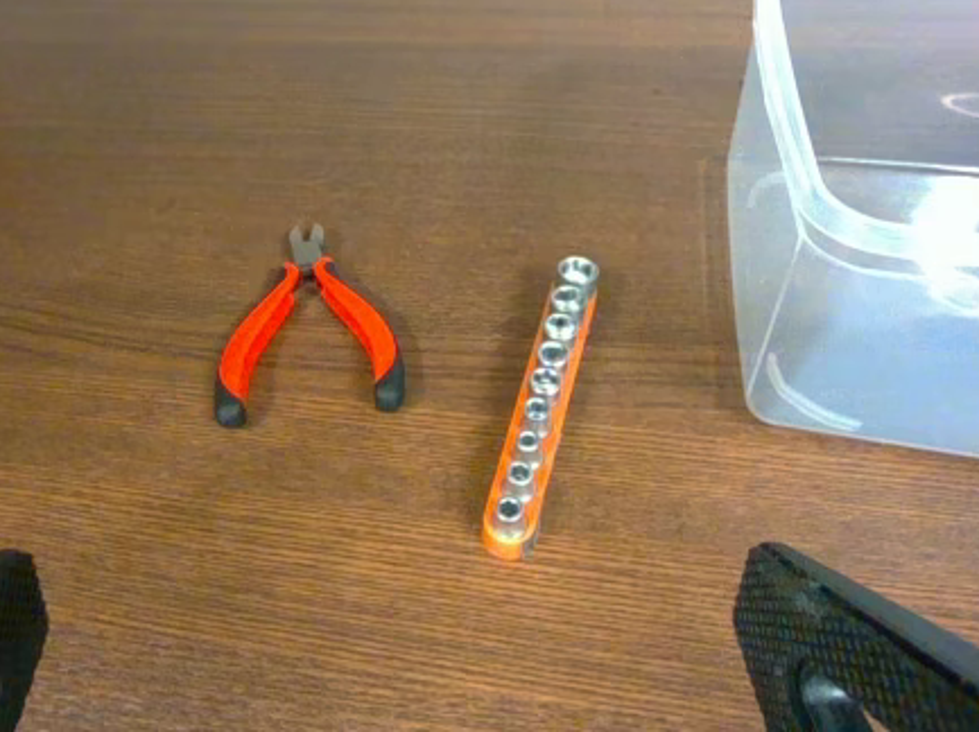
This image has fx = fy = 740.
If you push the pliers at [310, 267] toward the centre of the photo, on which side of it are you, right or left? left
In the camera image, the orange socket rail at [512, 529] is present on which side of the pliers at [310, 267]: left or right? right
